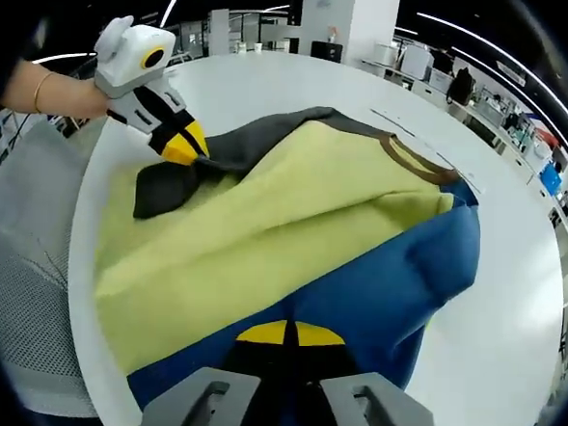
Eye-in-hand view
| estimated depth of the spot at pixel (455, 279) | 0.105 meters |
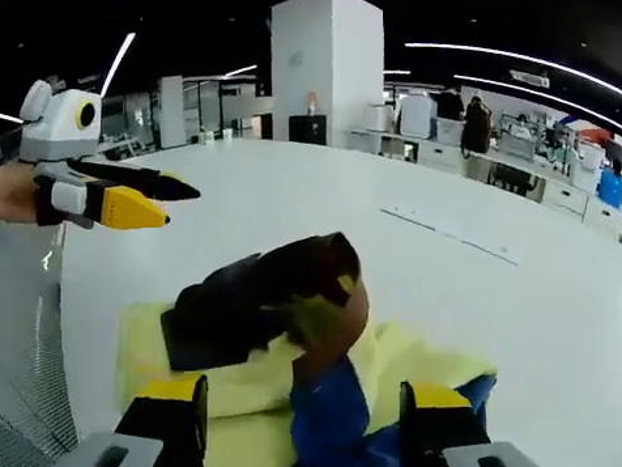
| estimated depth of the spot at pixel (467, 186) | 0.776 meters |
